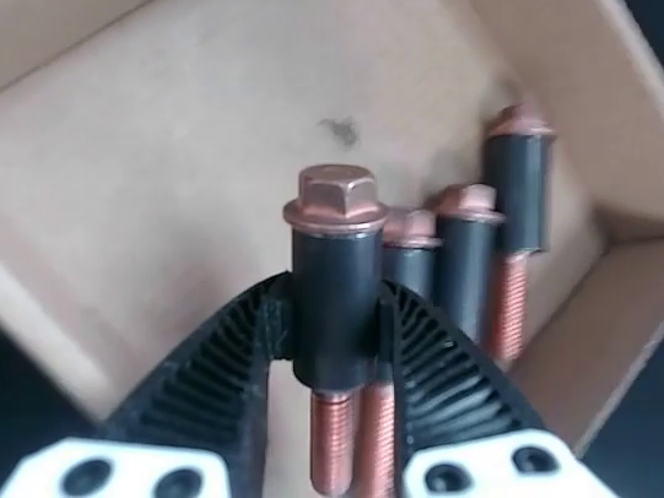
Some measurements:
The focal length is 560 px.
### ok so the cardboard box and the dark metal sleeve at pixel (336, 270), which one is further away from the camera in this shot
cardboard box

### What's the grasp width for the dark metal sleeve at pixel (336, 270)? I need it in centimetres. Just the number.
1.7

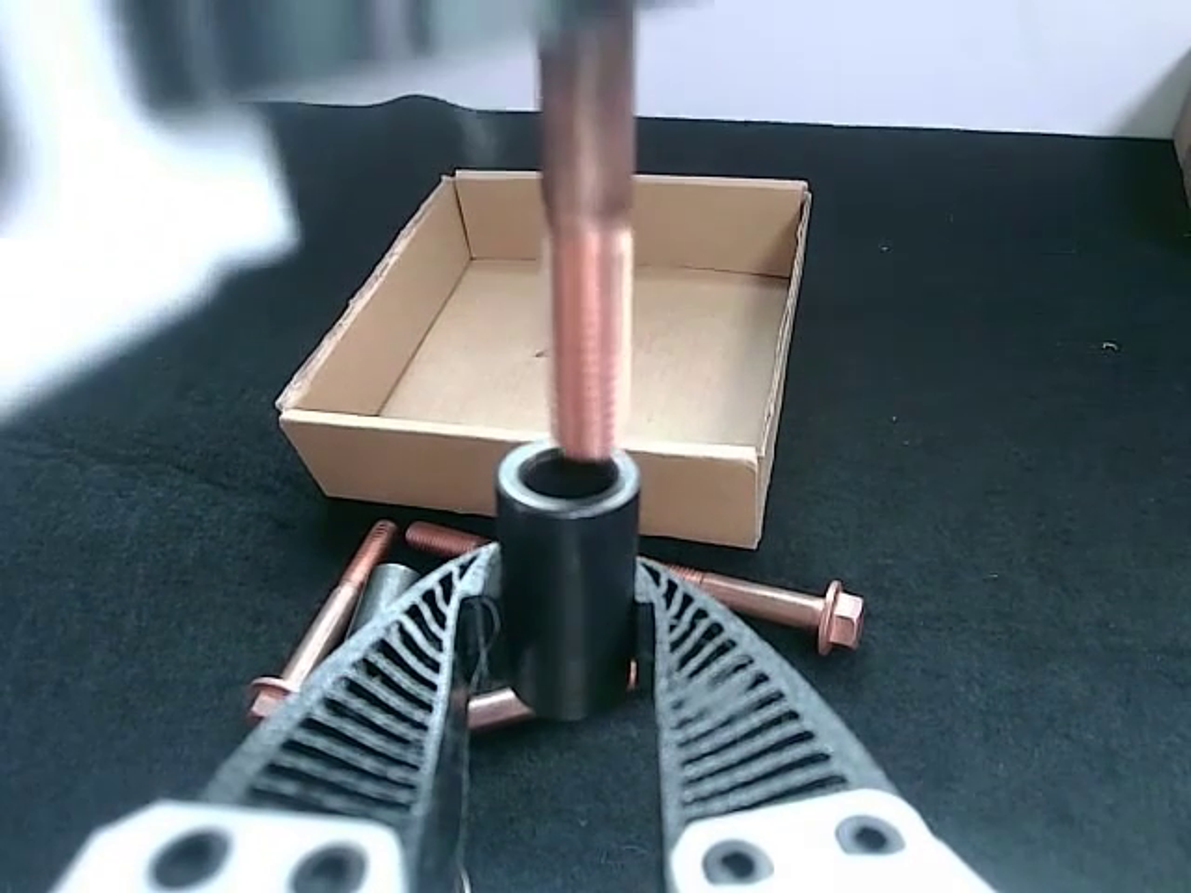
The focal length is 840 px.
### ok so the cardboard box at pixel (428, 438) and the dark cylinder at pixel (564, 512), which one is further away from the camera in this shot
cardboard box

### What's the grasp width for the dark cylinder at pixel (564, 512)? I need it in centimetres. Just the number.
1.8

